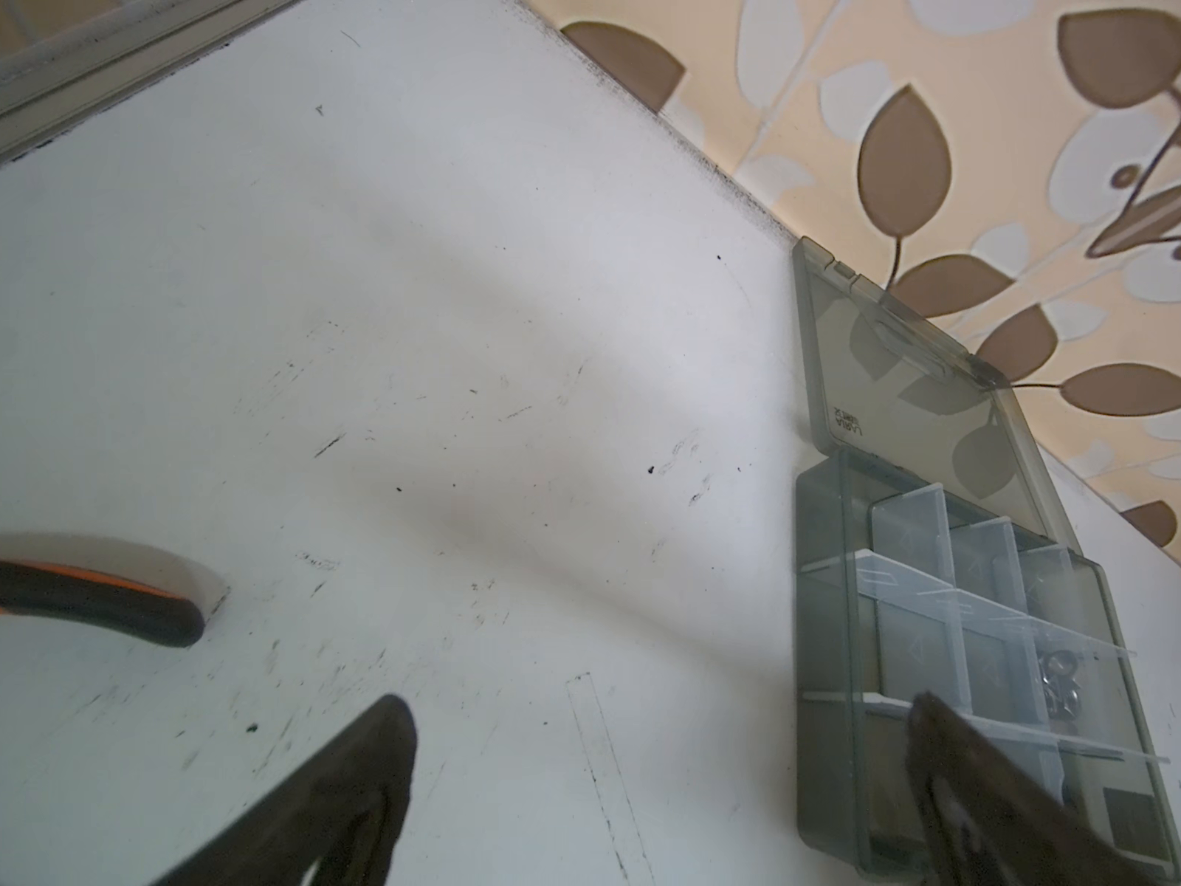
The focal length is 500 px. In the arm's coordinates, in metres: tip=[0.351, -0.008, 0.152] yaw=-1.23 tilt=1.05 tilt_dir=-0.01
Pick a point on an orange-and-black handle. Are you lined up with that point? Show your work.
Orange-and-black handle: pixel (119, 601)
Where the gripper would land, going straight down: (485, 719)
Gap right in the image ≈ -0.118 m
Gap up in the image ≈ 0.030 m
Image right, in the arm's axes = (cos(yaw), sin(yaw)) = (cos(-1.23), sin(-1.23)) = (0.334, -0.942)
Image up, in the arm's axes = (-sin(yaw), cos(yaw)) = (0.942, 0.334)
Move = gap right × image right + gap up × image up = -0.118 × (0.334, -0.942) + 0.030 × (0.942, 0.334) = (-0.011, 0.121) m
New position = tip + move = (0.351, -0.008) + (-0.011, 0.121) = (0.340, 0.113) m
Length of the move = √((-0.011)² + 0.121²) = 0.121 m
Lined up (within 0.02 m)? 0.121 ≥ 0.02, so no
